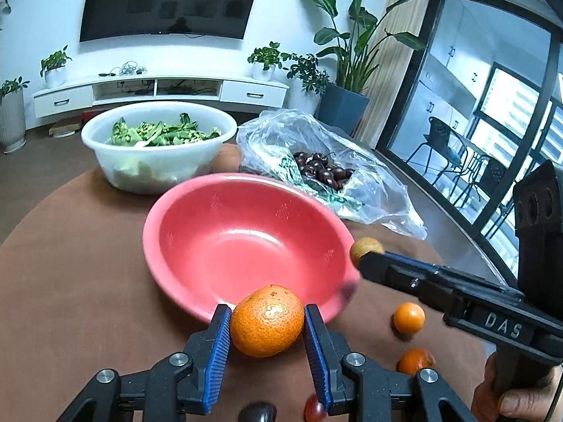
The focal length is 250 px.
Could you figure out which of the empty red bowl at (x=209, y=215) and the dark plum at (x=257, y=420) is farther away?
Between the empty red bowl at (x=209, y=215) and the dark plum at (x=257, y=420), the object deeper in the scene is the empty red bowl.

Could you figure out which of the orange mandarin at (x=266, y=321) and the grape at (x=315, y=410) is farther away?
Between the orange mandarin at (x=266, y=321) and the grape at (x=315, y=410), the object deeper in the scene is the grape.

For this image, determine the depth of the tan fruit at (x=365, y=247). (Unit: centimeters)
The depth of the tan fruit at (x=365, y=247) is 15.8 cm.

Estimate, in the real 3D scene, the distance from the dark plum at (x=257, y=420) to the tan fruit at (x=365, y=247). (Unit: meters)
From the dark plum at (x=257, y=420) to the tan fruit at (x=365, y=247) it is 0.138 m.

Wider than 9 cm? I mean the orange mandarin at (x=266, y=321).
No

